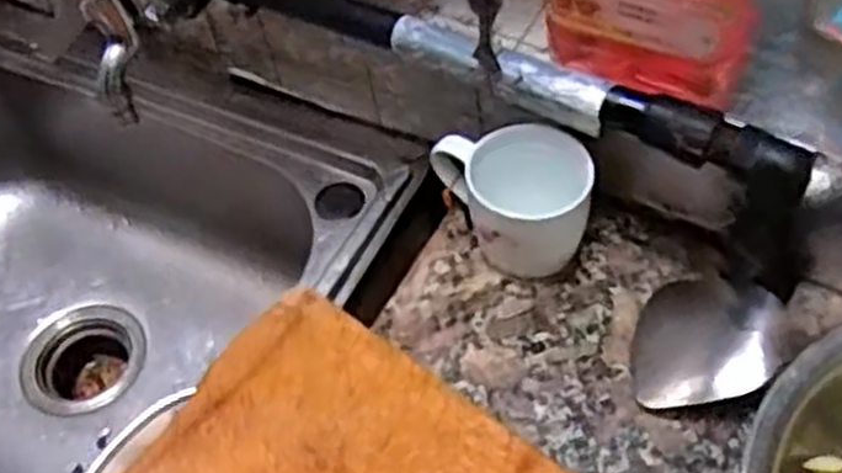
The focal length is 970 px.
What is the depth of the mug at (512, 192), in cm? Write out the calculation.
Edge pixels: (430, 164), (594, 166)
Physical span ≈ 11.1 cm
Span in the image = √((594 − 430)² + (166 − 164)²) = 164 px
Depth = focal length × physical span ÷ span in the image = 970 × 11.1 ÷ 164 = 65.7 cm
